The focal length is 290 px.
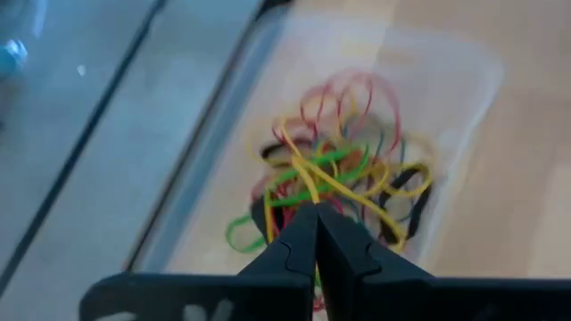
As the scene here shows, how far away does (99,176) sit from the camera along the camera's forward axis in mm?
284

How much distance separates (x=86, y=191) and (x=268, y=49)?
226mm

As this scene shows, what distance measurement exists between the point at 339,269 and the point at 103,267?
10.34 inches

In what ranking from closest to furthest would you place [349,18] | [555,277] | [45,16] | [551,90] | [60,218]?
[555,277]
[551,90]
[349,18]
[60,218]
[45,16]

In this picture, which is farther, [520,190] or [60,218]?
[60,218]

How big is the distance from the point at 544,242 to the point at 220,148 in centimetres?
24.4

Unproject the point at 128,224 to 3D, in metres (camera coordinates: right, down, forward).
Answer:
(-0.144, 0.054, 0.260)

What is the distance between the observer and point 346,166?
215 millimetres

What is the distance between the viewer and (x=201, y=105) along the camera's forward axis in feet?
0.899

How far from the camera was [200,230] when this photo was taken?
0.243m

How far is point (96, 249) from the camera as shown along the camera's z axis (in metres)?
0.263

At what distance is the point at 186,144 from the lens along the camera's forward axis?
0.266 meters

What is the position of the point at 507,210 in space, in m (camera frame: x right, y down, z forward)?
(0.146, 0.031, 0.191)

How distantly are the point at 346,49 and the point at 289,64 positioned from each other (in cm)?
5.2

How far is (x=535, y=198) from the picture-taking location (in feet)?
0.621

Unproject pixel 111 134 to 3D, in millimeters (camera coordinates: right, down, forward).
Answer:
(-181, -31, 295)

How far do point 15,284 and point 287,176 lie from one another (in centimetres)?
29.0

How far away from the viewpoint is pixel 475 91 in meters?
0.217

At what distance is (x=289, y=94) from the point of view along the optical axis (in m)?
0.255

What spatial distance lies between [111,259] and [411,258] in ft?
0.817

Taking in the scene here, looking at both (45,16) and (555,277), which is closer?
(555,277)

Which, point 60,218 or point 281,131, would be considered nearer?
point 281,131

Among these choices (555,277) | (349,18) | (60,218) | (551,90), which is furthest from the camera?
(60,218)
